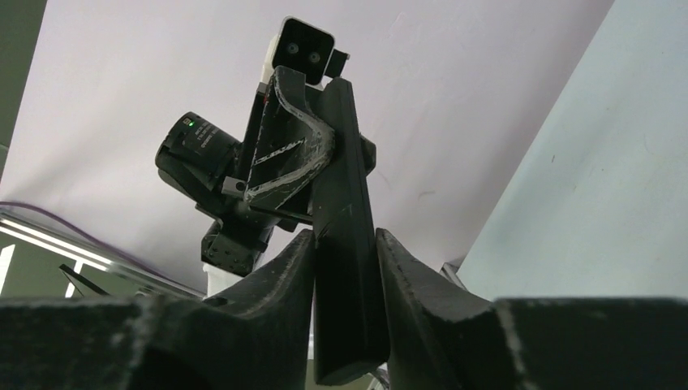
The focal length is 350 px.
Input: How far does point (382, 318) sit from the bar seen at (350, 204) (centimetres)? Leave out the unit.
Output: 4.5
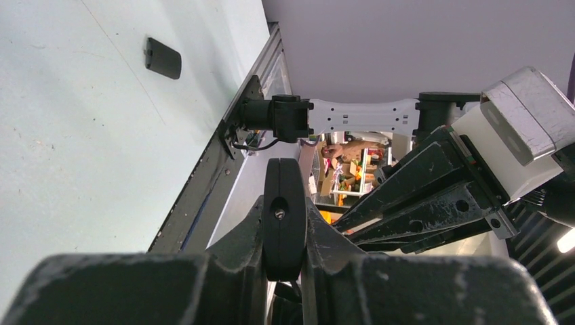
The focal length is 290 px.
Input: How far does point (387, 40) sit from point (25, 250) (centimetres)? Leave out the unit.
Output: 77.1
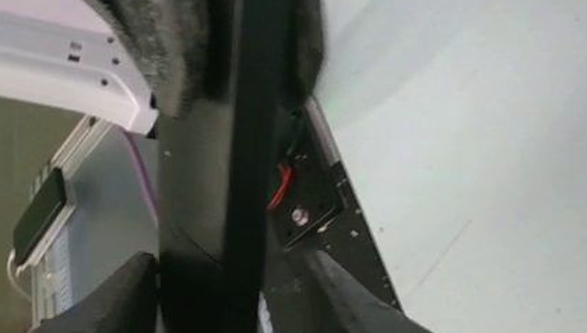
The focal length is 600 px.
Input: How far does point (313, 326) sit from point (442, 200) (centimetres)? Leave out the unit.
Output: 33.1
